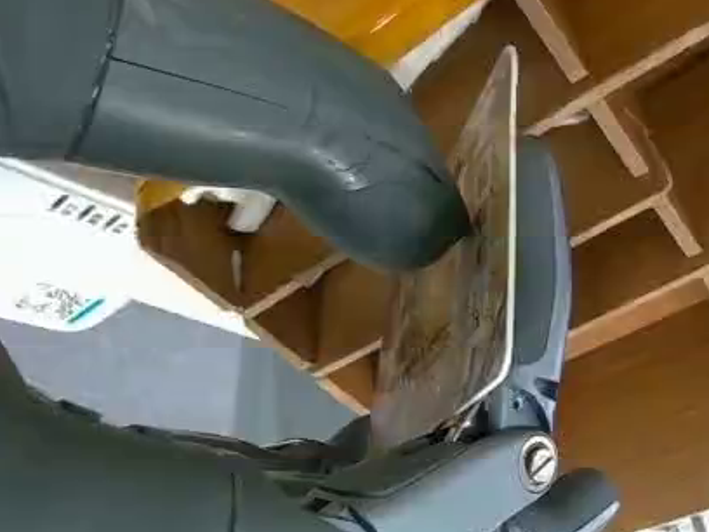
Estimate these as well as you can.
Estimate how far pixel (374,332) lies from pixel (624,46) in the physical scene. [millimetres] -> ~90 millimetres
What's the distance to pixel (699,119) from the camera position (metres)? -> ~0.173 metres
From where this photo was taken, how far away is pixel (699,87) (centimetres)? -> ~17.6 centimetres
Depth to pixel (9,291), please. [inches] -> ~10.2 inches
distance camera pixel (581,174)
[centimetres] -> ~16.1 centimetres
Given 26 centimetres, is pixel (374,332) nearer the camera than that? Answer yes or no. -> yes
